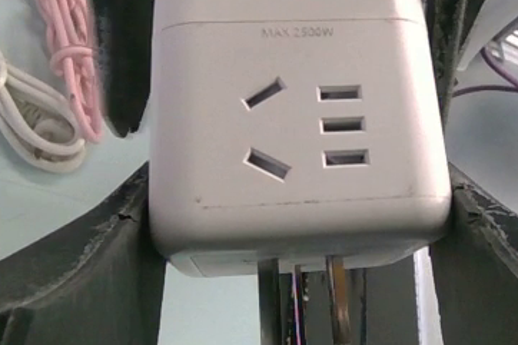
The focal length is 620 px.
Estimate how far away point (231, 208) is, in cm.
10.7
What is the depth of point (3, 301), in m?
0.066
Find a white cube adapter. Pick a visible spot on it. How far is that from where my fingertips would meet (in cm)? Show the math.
Where the fingertips would meet: at (308, 173), depth ≈ 14.9 cm
White cube adapter: at (299, 171), depth ≈ 11.0 cm
Forward = object depth - fingertip depth = 11.0 - 14.9 = -3.9 cm
Right of the fingertips ≈ -0.1 cm
Down from the fingertips ≈ -0.5 cm
Straight-line distance = √(forward² + right² + down²) = √((-3.9)² + (-0.1)² + (-0.5)²) = 3.9 cm
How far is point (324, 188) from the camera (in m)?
0.109
